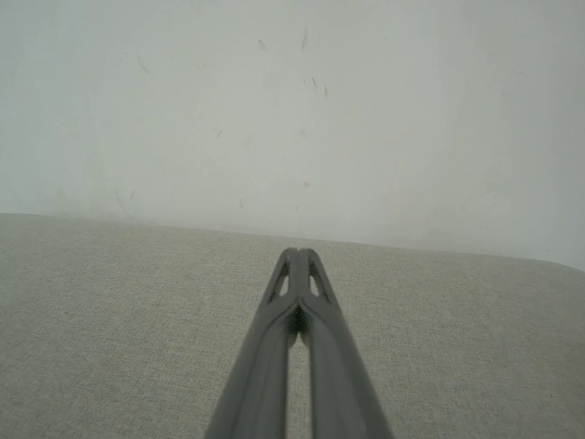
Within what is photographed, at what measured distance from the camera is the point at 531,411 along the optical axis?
20.9cm

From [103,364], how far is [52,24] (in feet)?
1.840

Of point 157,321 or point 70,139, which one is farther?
point 70,139

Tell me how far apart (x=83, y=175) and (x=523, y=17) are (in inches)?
31.04

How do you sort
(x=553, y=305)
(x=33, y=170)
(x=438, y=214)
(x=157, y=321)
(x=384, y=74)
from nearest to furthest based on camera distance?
1. (x=157, y=321)
2. (x=553, y=305)
3. (x=384, y=74)
4. (x=438, y=214)
5. (x=33, y=170)

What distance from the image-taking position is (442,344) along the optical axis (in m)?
0.264

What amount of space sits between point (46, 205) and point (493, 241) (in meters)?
0.932

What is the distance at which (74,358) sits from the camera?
240 mm

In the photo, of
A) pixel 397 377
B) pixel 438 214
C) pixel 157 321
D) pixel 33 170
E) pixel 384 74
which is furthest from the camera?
pixel 33 170

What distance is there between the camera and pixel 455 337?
272 mm

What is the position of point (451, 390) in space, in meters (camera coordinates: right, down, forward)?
(0.120, 0.130, 0.224)

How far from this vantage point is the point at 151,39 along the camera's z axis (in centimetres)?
46.8

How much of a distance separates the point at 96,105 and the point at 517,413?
70.3cm

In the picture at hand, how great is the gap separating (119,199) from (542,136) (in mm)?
764

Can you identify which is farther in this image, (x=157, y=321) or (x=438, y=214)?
(x=438, y=214)

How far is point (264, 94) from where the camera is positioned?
47.7 cm

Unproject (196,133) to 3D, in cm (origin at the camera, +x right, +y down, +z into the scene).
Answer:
(-16.9, -15.1, 53.0)

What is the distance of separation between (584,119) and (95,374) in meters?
0.650

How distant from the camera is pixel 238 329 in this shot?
0.887 ft

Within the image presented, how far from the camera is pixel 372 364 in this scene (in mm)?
242

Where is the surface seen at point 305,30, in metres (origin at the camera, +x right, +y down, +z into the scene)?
(0.018, -0.269, 0.423)

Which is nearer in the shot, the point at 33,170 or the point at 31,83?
the point at 31,83

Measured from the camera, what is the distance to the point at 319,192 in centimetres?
54.2
